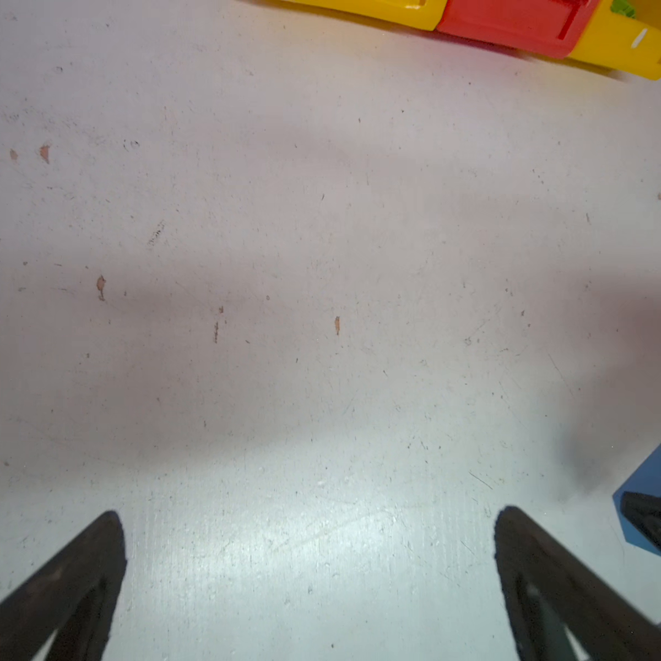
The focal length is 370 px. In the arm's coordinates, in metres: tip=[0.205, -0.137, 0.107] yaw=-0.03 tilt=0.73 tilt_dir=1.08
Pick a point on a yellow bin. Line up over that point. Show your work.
Yellow bin: at (640, 44)
Going straight down, the gripper lands at: (231, 467)
Error right in the image: about 0.298 m
Error up in the image: about 0.284 m
Image right, in the arm's axes = (cos(yaw), sin(yaw)) = (cos(-0.03), sin(-0.03)) = (1.000, -0.030)
Image up, in the arm's axes = (-sin(yaw), cos(yaw)) = (0.030, 1.000)
Move = error right * image right + error up * image up = 0.298 * (1.000, -0.030) + 0.284 * (0.030, 1.000) = (0.307, 0.275) m
Goal = tip + move = (0.205, -0.137) + (0.307, 0.275) = (0.512, 0.138) m
Length of the move = sqrt(0.307^2 + 0.275^2) = 0.412 m
Lined up before the move (within 0.02 m)? 0.412 >= 0.02, so no
